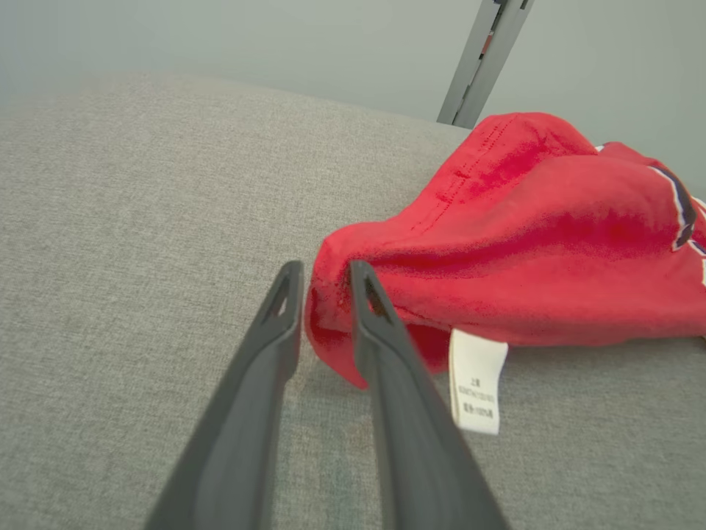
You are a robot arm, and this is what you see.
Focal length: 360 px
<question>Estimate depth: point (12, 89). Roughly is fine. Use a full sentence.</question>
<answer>Relative to the camera, point (12, 89) sits at a depth of 0.62 m.</answer>
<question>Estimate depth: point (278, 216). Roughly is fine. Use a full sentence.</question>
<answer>Relative to the camera, point (278, 216) sits at a depth of 0.22 m.</answer>
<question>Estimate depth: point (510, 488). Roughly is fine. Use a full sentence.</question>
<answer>Relative to the camera, point (510, 488) sits at a depth of 0.15 m.</answer>
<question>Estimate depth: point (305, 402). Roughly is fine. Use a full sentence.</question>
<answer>Relative to the camera, point (305, 402) sits at a depth of 0.15 m.</answer>
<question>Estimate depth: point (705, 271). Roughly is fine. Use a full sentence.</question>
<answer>Relative to the camera, point (705, 271) sits at a depth of 0.20 m.</answer>
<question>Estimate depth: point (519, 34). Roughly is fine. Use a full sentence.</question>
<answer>Relative to the camera, point (519, 34) sits at a depth of 0.60 m.</answer>
